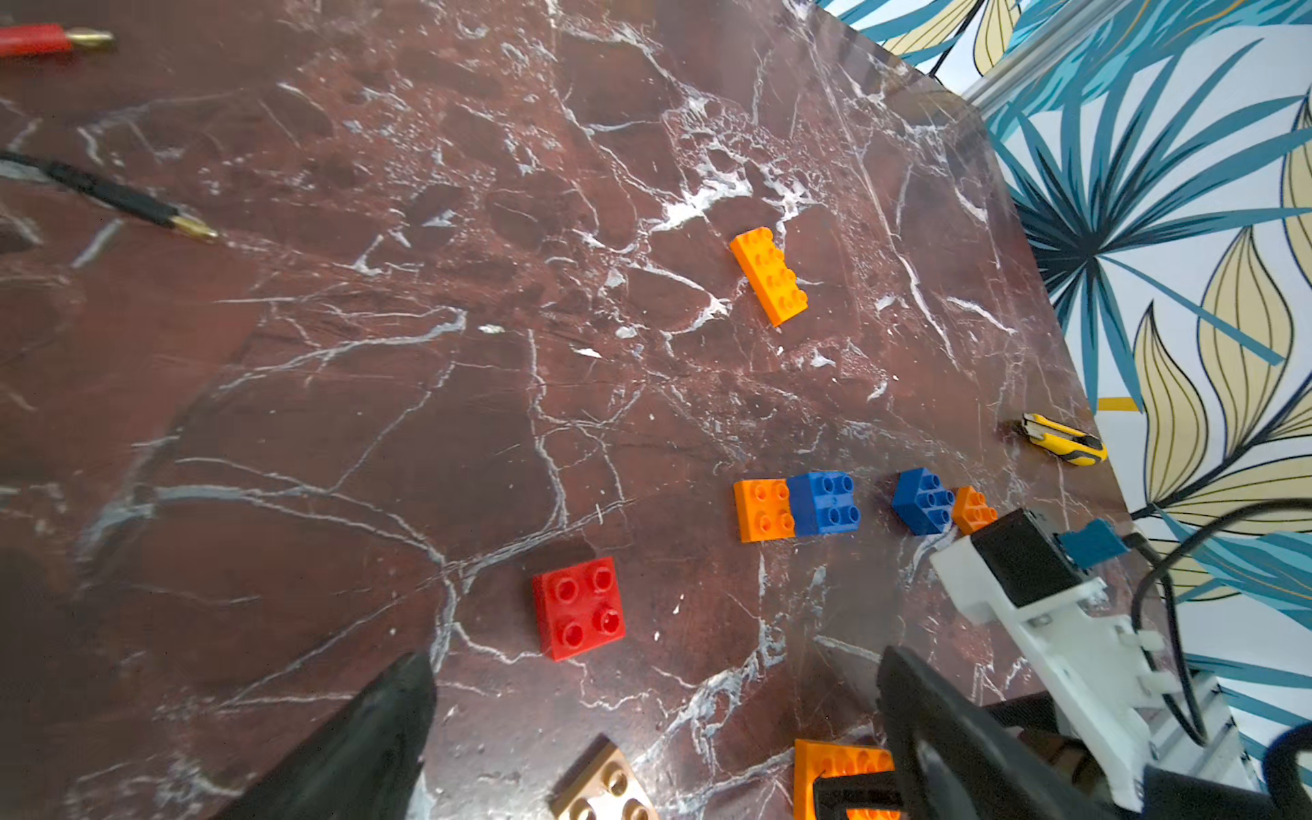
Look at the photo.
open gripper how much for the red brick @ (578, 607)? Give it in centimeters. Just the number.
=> 3.5
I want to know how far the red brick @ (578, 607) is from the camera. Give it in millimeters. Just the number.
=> 188
